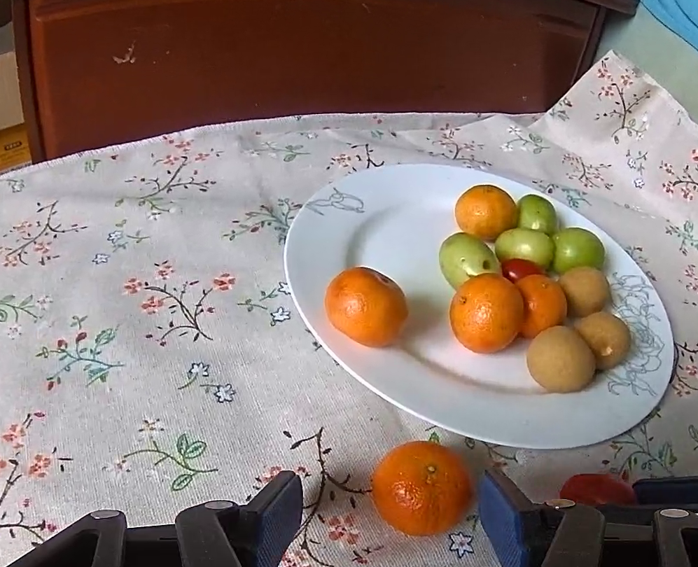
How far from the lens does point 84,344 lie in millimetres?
208

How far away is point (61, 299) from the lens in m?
0.227

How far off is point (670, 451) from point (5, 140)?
558mm

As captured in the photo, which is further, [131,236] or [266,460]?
[131,236]

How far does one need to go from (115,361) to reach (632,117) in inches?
16.49

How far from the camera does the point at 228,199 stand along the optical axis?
294 millimetres

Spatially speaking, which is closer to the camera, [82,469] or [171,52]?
[82,469]

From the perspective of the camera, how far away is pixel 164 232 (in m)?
0.270

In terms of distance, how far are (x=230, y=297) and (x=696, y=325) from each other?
0.267 meters

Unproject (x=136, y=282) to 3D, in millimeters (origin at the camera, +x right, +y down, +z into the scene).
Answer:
(-104, -3, 243)

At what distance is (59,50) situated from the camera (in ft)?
0.887

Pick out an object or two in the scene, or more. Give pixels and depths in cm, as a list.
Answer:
- white plate (388,222): 28.8 cm
- brown wooden cabinet (311,33): 32.9 cm

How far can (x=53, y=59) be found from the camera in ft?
0.894

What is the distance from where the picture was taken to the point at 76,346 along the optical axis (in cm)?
20.7

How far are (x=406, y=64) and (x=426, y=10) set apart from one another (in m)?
0.046

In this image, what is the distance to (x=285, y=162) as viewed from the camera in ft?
1.064

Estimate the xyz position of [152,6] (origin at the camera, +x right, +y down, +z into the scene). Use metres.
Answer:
(-0.124, -0.175, 0.277)

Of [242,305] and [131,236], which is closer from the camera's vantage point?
[242,305]
